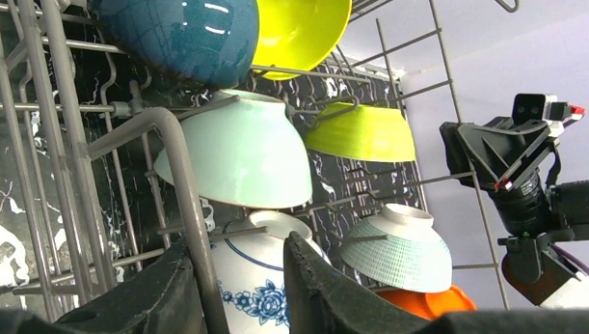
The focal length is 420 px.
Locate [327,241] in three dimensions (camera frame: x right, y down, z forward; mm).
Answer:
(40, 95, 529)

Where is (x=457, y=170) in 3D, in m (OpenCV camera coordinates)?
(0.194, 0.005, 0.522)

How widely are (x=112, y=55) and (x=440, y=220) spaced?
720 mm

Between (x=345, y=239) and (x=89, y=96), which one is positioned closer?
(x=89, y=96)

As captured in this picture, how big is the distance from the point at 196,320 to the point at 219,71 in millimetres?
207

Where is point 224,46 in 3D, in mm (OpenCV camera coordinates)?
(-48, -81, 281)

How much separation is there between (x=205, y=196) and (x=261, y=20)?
22.2 centimetres

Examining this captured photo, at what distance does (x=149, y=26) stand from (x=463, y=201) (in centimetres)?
72.5

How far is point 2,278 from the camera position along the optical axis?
0.237 m

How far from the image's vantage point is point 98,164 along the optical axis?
305 millimetres

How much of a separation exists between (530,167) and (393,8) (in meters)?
0.260

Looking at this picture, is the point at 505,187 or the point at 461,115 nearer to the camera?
the point at 505,187

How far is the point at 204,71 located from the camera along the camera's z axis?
0.933 feet

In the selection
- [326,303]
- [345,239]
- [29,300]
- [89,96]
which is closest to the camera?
[326,303]

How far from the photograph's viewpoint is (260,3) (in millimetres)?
400

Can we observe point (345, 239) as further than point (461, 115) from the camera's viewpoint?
No

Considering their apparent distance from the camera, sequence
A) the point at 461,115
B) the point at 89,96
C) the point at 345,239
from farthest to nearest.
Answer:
the point at 461,115
the point at 345,239
the point at 89,96

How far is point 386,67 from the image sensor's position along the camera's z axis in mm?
776

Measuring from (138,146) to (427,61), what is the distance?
2.102 ft

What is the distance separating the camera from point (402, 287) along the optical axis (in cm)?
37.8

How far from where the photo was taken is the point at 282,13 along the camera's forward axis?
0.416 metres

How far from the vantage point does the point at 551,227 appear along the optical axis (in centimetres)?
54.5

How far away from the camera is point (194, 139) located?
0.916ft
